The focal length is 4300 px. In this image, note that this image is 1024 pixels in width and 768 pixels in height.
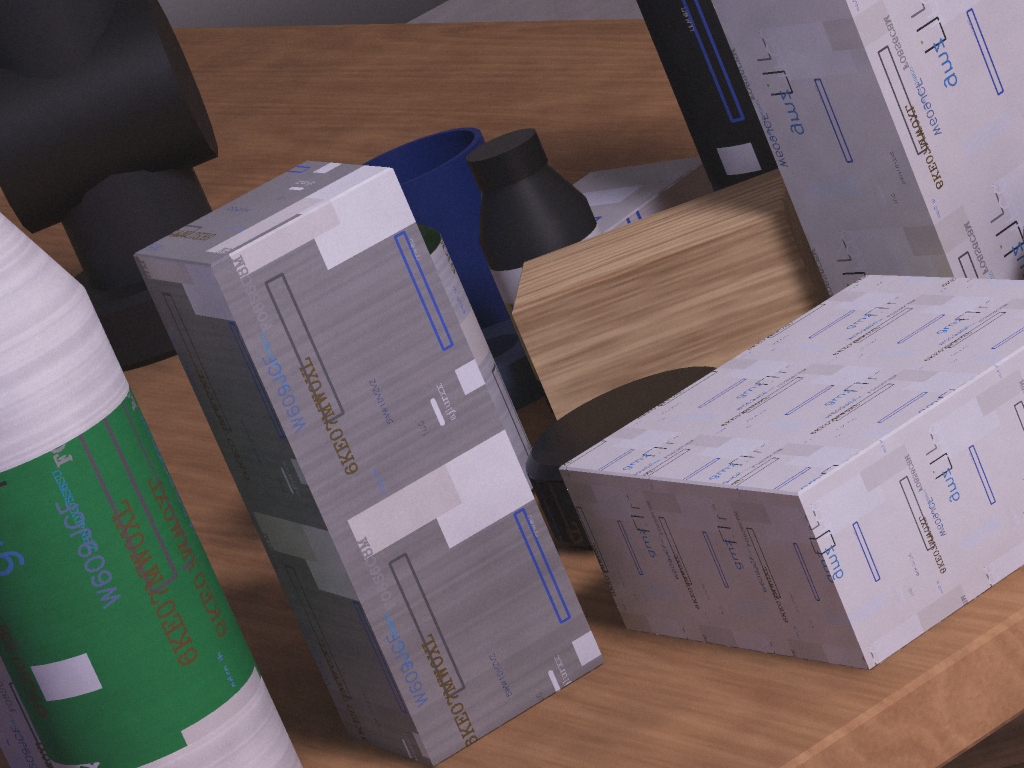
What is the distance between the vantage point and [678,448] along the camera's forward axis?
1.415m

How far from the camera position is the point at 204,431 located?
1907 millimetres

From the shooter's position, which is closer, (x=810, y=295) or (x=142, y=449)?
(x=142, y=449)

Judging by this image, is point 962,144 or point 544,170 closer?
point 962,144

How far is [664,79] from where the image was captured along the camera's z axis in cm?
217.6

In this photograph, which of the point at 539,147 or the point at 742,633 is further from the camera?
the point at 539,147

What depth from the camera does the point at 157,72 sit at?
202.5 cm

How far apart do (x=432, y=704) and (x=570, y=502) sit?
0.493 feet

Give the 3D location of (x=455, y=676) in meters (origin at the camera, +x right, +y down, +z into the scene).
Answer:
(-0.019, 0.097, 1.418)

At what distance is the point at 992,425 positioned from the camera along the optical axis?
1.367 m

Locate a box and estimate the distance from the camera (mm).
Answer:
(824,478), 1334 mm

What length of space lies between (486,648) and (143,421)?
13.6 centimetres

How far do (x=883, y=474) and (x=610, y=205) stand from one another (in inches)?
21.67

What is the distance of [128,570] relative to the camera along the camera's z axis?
1.394 meters

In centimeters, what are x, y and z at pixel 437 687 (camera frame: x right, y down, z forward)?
(-2.5, 10.0, 141.6)

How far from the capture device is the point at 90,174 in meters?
2.041

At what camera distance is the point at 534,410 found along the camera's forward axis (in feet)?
5.713

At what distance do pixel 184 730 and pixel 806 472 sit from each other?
0.743 ft
